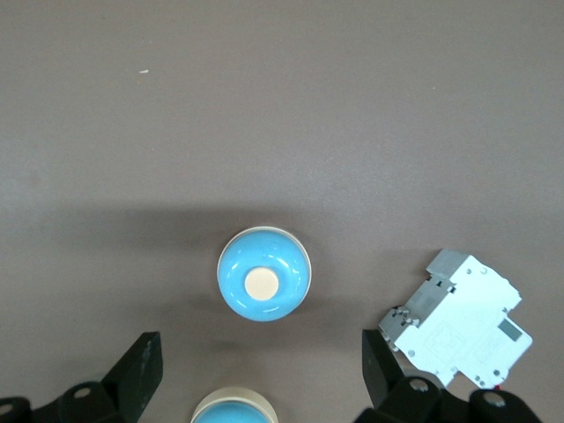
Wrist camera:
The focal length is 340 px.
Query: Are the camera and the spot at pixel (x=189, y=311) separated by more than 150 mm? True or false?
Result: true
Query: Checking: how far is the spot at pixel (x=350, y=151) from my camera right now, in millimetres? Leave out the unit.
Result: 238
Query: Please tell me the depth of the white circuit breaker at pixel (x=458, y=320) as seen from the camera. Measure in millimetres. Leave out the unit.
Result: 206
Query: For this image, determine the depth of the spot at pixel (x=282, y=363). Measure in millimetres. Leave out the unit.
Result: 241
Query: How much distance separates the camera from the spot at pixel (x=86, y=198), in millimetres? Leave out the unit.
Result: 236
